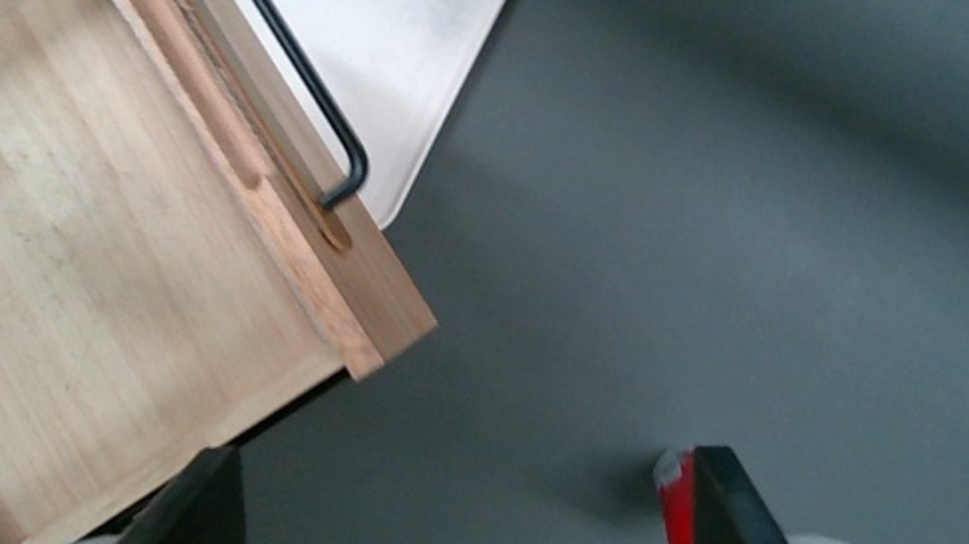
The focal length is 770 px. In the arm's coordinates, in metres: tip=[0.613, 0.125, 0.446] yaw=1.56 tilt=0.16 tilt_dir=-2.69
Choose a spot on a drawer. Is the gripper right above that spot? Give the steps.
Drawer: pixel (42, 259)
Going straight down, the gripper lands at: (542, 273)
Offset right in the image ≈ -0.265 m
Offset up in the image ≈ 0.029 m
Image right, in the arm's axes = (cos(yaw), sin(yaw)) = (cos(1.56), sin(1.56)) = (0.011, 1.000)
Image up, in the arm's axes = (-sin(yaw), cos(yaw)) = (-1.000, 0.011)
Move = offset right × image right + offset up × image up = -0.265 × (0.011, 1.000) + 0.029 × (-1.000, 0.011) = (-0.032, -0.265) m
Goal = tip + move = (0.613, 0.125) + (-0.032, -0.265) = (0.581, -0.140) m
Length of the move = √((-0.032)² + (-0.265)²) = 0.267 m
Lined up (within 0.02 m)? 0.267 ≥ 0.02, so no
